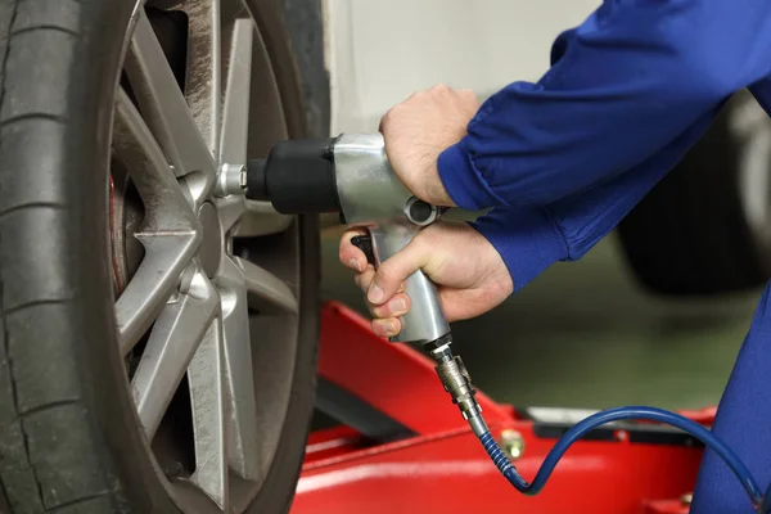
approx. length of the pneumatic impact wrench located at x=386, y=226: 260mm
